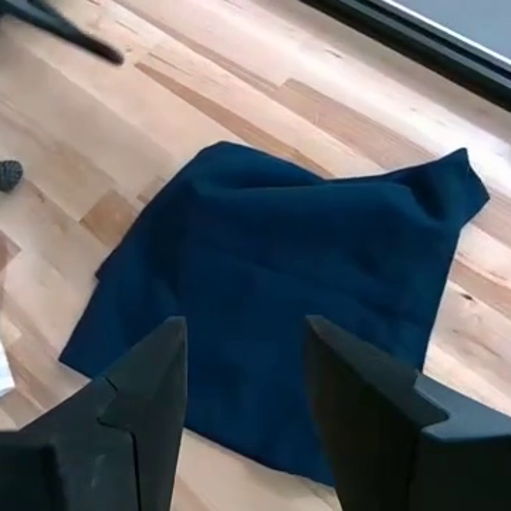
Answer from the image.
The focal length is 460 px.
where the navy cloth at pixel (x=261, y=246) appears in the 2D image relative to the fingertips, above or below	Above.
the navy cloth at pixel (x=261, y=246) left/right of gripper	Right.
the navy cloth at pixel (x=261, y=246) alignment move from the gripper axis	26 mm right, 48 mm down.
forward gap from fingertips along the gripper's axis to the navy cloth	202 mm.
